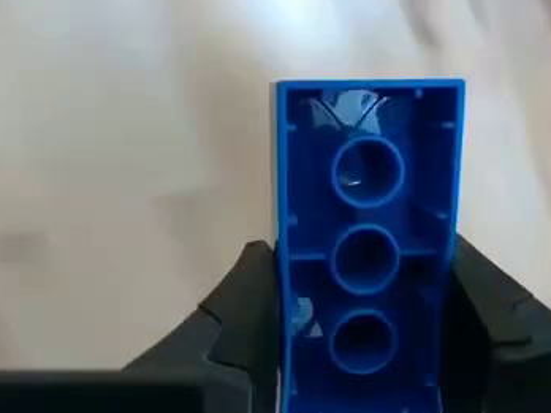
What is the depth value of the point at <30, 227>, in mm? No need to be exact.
181 mm.
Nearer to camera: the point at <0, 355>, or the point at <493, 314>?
The closer one is the point at <493, 314>.
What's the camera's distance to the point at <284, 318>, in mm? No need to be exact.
It's roughly 90 mm from the lens.
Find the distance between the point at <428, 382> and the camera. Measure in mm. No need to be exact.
79 mm from the camera.
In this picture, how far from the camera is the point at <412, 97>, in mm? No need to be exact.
Roughly 88 mm.
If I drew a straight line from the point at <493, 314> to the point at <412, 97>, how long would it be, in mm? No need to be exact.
I'd say 38 mm.
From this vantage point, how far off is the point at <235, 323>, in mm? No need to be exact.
Close to 71 mm.
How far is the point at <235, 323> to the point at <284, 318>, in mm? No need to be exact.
The distance is about 21 mm.
